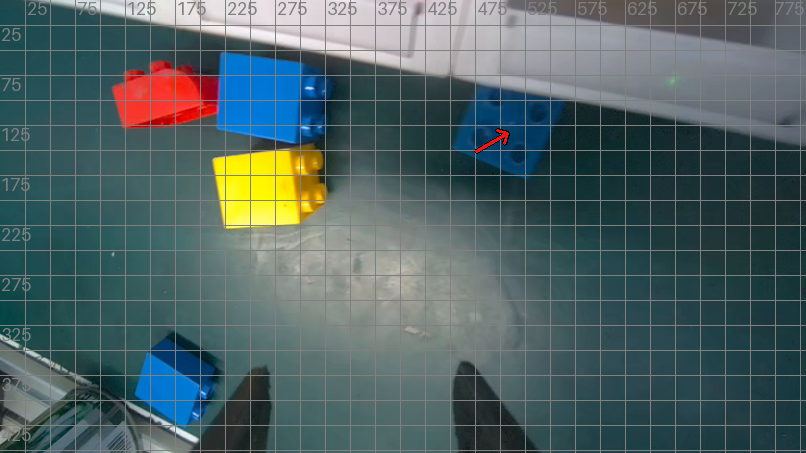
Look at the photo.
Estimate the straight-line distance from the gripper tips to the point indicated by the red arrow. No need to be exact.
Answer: 11 cm
